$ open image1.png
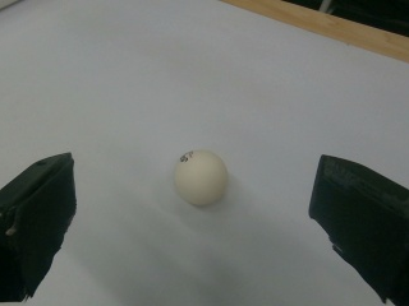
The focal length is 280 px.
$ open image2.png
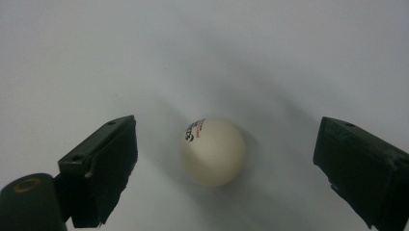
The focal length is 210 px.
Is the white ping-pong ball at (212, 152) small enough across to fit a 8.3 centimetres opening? yes
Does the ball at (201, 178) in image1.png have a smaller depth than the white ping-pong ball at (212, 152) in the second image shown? no
